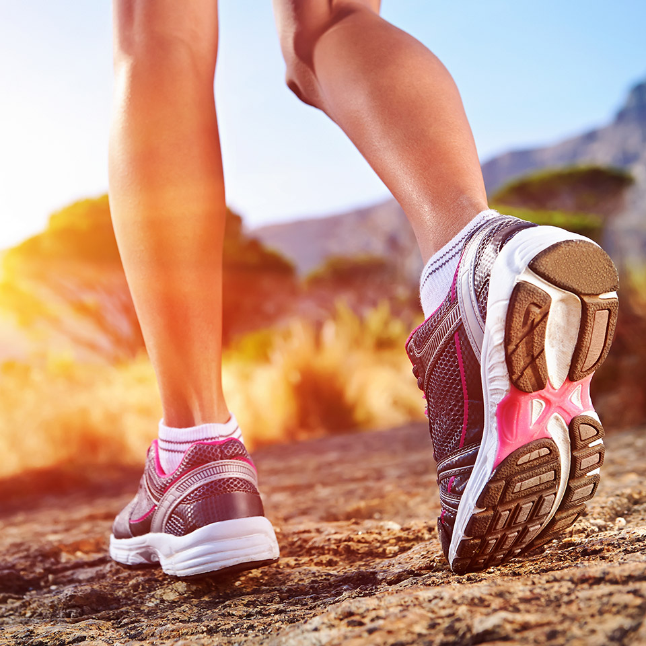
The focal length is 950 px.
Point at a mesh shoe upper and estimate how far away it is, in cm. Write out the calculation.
Position in the image: (457, 375)
Edges: (444, 550), (476, 229)
Apparent size = √((476 - 444)² + (550 - 229)²) = 323 px
Real size ≈ 23.7 cm
Distance = focal length × real size / apparent size = 950 × 23.7 / 323 = 69.7 cm
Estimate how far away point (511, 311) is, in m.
0.624
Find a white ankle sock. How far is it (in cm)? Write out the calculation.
Position in the image: (446, 266)
Edges: (422, 308), (488, 208)
Apparent size = √((488 - 422)² + (308 - 208)²) = 120 px
Real size ≈ 9.1 cm
Distance = focal length × real size / apparent size = 950 × 9.1 / 120 = 72.0 cm
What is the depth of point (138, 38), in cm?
81.2
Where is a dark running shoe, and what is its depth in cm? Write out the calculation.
Position in the image: (517, 388)
Edges: (492, 563), (535, 227)
Apparent size = √((535 - 492)² + (563 - 227)²) = 339 px
Real size ≈ 23.5 cm
Distance = focal length × real size / apparent size = 950 × 23.5 / 339 = 65.9 cm
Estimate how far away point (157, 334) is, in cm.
80.3
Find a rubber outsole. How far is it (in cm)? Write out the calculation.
Position in the image: (540, 461)
Edges: (505, 560), (583, 240)
Apparent size = √((583 - 505)² + (560 - 240)²) = 329 px
Real size ≈ 22.8 cm
Distance = focal length × real size / apparent size = 950 × 22.8 / 329 = 65.8 cm
